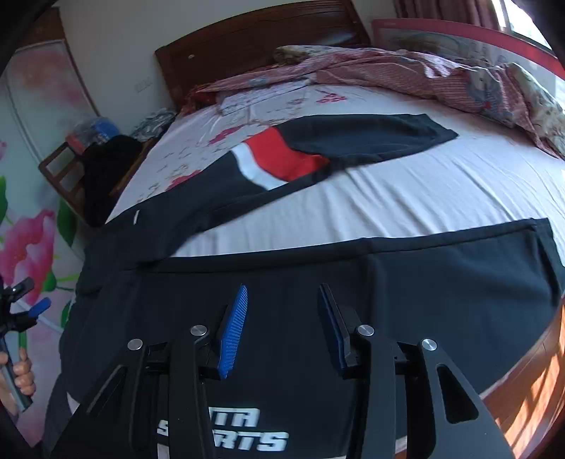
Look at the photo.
Using depth, how far is the spot at pixel (273, 282) from the spot at pixel (306, 159)?
Answer:
Roughly 20.7 cm.
Is the camera closer to the spot at pixel (202, 102) than to the spot at pixel (244, 334)? Reply YES or NO.
Answer:
NO
Do you have the red-and-white-striped leg in sight? Reply YES or NO.
Answer:
YES
